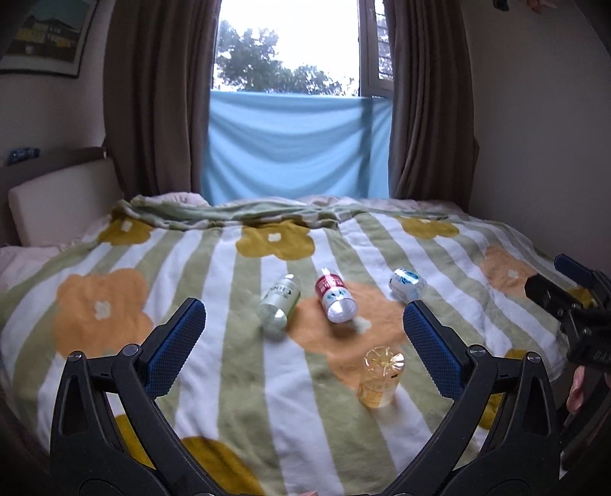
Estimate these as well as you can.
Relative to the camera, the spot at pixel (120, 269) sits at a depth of 0.450 meters.
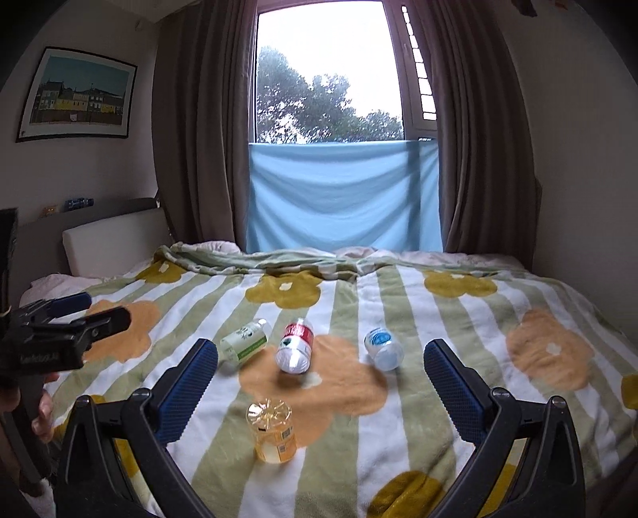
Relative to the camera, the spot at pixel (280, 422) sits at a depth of 0.251 meters.
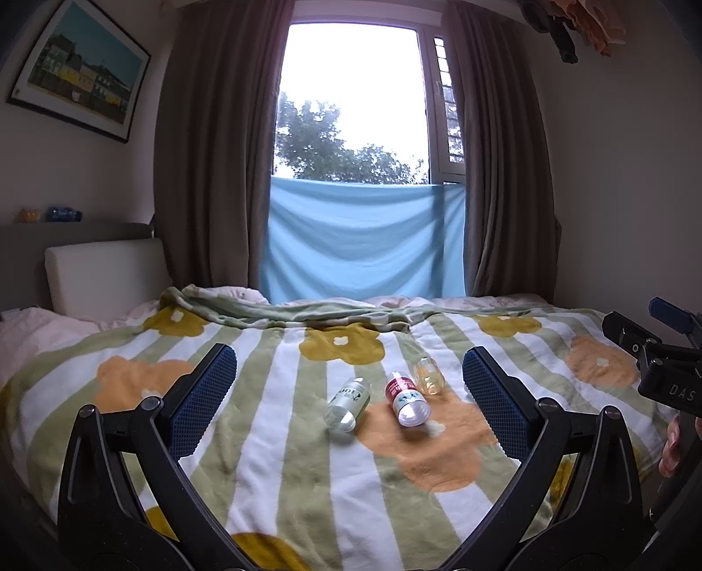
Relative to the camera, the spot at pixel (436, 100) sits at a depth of 1.292 meters.
